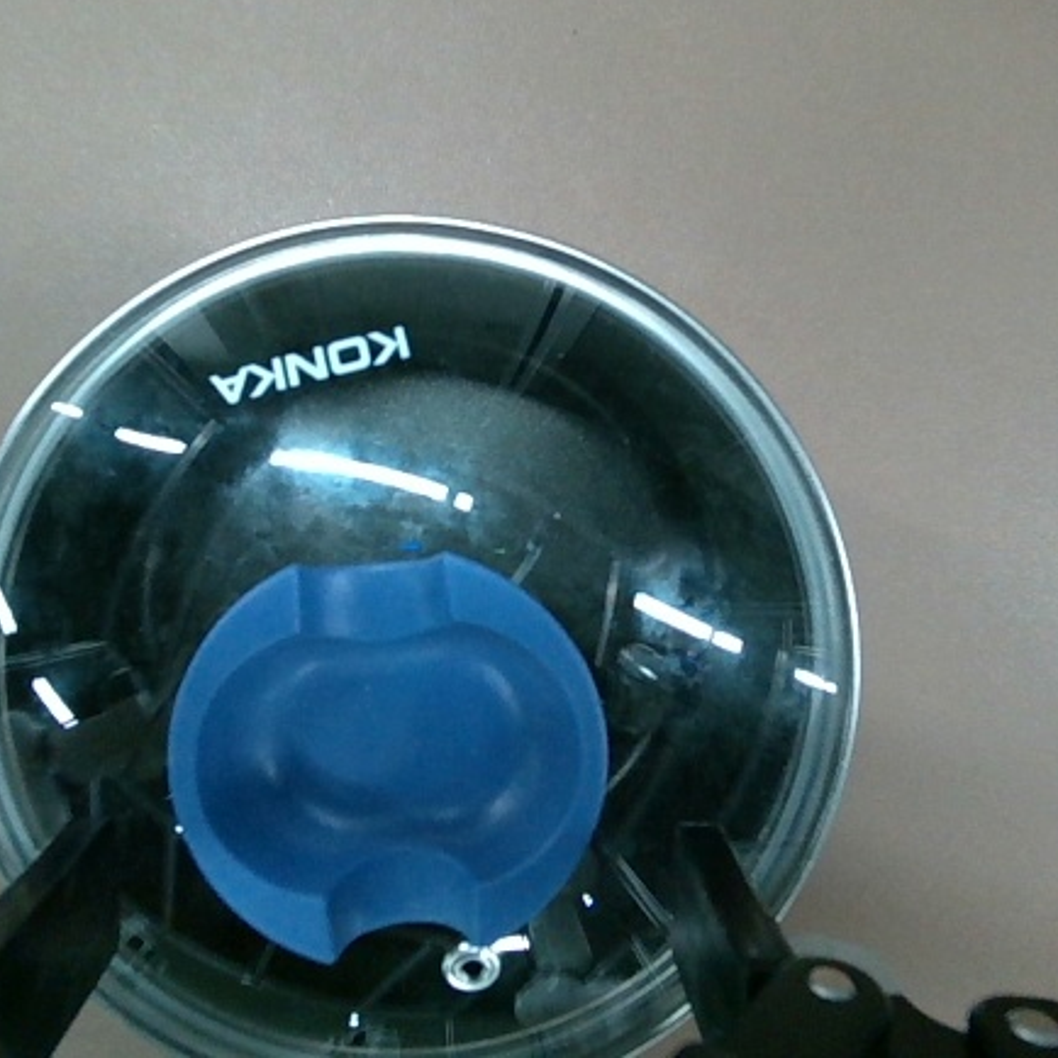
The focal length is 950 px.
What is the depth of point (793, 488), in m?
0.182
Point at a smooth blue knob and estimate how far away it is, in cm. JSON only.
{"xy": [388, 742], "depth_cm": 14.1}
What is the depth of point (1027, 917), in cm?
27.1
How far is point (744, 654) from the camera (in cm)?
18.7
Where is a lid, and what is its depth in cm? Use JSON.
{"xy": [398, 398], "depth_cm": 18.1}
